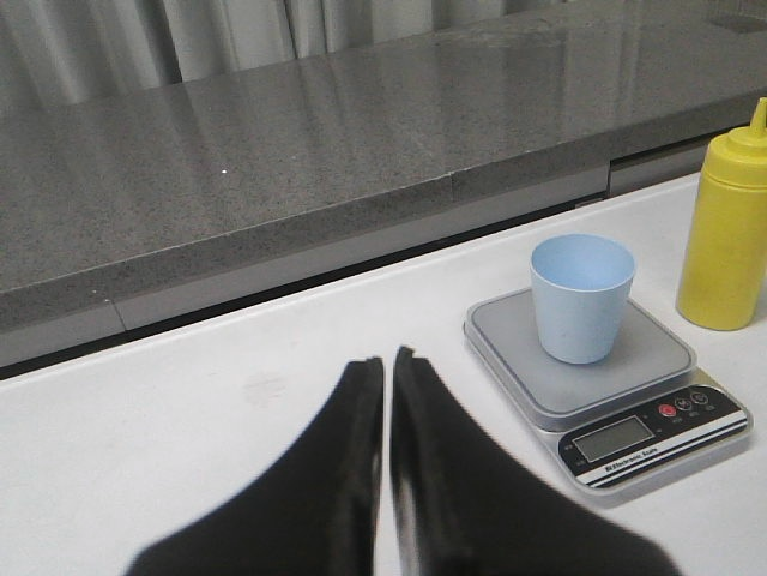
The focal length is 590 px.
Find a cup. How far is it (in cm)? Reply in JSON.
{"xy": [581, 273], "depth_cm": 47.4}
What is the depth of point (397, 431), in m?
0.11
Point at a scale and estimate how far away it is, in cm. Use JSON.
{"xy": [618, 419], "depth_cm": 43.8}
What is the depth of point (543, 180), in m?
0.69
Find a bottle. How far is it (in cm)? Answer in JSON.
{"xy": [725, 258], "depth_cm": 49.2}
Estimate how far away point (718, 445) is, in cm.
41.4
